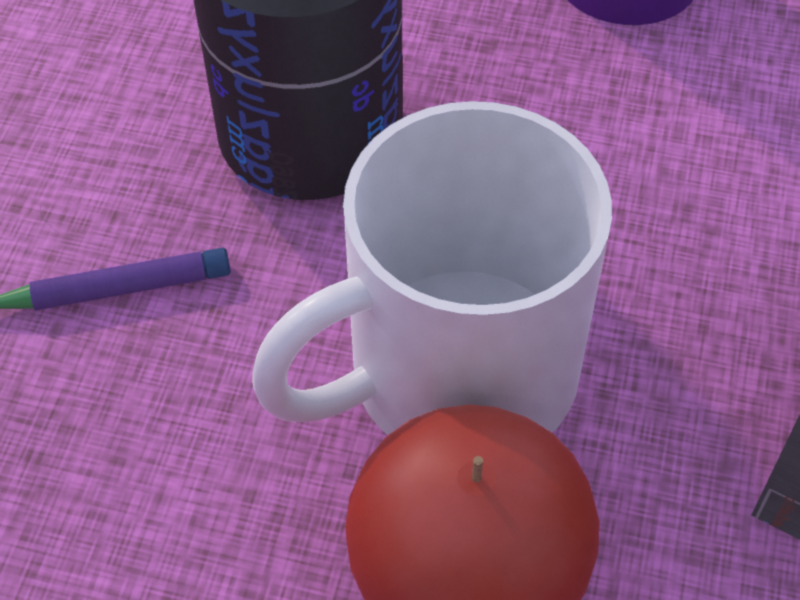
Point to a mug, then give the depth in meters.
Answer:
[461, 242], 0.465 meters

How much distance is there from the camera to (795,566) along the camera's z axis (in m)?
0.42

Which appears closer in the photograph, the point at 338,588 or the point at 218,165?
the point at 338,588

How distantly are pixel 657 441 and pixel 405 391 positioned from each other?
88 mm

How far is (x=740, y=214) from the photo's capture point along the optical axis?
0.50 meters

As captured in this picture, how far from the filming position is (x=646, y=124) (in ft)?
1.71

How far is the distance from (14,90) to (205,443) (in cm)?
17.4

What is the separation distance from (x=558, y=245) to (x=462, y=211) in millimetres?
33

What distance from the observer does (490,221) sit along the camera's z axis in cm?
45.4

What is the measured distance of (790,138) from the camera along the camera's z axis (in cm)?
51.7

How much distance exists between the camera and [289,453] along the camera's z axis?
0.45m

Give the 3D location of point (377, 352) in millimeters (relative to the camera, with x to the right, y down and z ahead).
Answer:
(-7, 15, 411)

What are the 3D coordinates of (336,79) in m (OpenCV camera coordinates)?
(-0.020, -0.071, 0.446)

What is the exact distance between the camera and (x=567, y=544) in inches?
14.50

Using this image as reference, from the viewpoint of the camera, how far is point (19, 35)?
54.8 cm

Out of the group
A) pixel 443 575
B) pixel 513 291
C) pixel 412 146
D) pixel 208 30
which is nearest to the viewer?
pixel 443 575

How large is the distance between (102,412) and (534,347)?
0.15 m

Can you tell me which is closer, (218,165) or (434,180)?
(434,180)
